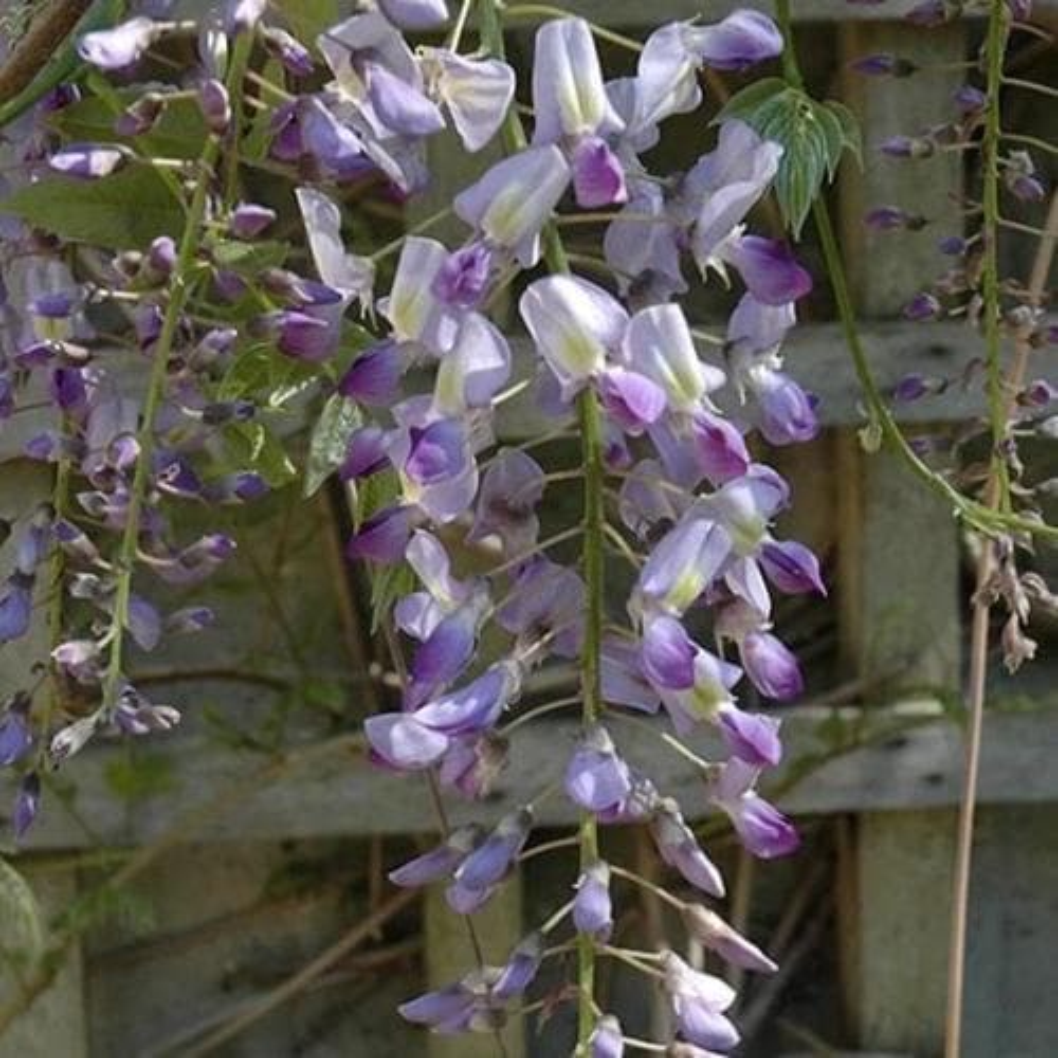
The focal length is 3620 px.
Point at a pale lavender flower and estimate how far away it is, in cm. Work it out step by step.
Pixel: (517, 199)
Edges: (485, 235), (559, 151)
Size in the image = √((559 - 485)² + (235 - 151)²) = 112 px
Physical size ≈ 2.0 cm
Depth = focal length · physical size / size in the image = 3620 · 2.0 / 112 = 64.6 cm
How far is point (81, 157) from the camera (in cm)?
66.2
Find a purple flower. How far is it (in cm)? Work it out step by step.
Pixel: (568, 85)
Edges: (561, 20), (582, 204)
Size in the image = √((582 - 561)² + (204 - 20)²) = 185 px
Physical size ≈ 3.3 cm
Depth = focal length · physical size / size in the image = 3620 · 3.3 / 185 = 64.6 cm
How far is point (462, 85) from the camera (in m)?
0.644
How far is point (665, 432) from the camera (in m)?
0.655
